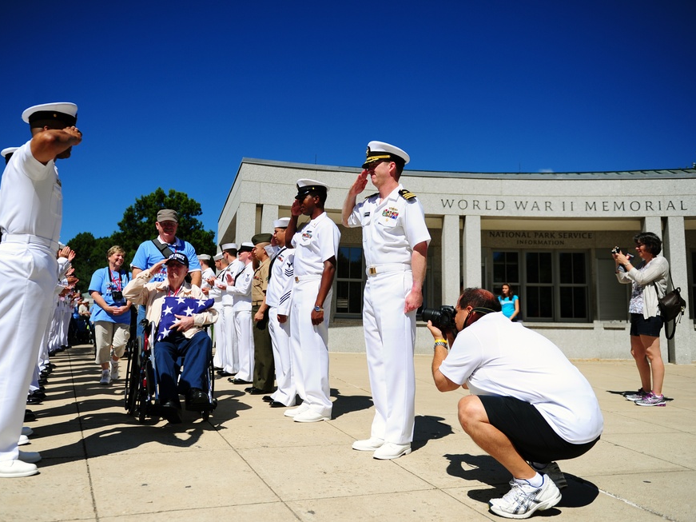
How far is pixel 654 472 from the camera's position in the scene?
3.79 metres

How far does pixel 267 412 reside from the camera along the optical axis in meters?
5.67

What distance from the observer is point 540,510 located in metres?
2.98

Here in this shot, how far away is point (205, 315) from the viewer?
16.3 feet

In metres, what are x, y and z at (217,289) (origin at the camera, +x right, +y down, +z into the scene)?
(-2.16, 0.48, 9.15)

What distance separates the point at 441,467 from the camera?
150 inches

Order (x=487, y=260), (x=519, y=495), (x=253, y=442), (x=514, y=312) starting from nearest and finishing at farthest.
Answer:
(x=519, y=495) → (x=253, y=442) → (x=514, y=312) → (x=487, y=260)

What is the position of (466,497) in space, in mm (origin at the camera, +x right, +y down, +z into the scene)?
(671, 1343, 3171)

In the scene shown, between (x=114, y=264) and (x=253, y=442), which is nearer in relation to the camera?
(x=253, y=442)

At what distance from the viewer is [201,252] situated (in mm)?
45848

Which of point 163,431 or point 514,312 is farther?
point 514,312

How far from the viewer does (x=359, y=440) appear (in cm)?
461

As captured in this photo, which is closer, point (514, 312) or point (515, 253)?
point (514, 312)

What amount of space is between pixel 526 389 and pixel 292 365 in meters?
3.12

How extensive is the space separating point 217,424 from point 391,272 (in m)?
2.12

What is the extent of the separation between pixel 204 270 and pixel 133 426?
5948 millimetres

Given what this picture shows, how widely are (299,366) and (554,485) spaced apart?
3022 mm

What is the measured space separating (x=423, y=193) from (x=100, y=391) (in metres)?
9.26

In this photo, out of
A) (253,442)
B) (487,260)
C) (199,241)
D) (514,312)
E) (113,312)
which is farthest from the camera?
(199,241)

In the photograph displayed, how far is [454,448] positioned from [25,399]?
3.05m

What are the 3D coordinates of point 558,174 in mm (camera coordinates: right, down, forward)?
(5735, -2348, 15249)

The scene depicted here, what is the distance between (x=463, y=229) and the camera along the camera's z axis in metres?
14.3

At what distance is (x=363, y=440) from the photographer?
4351 millimetres
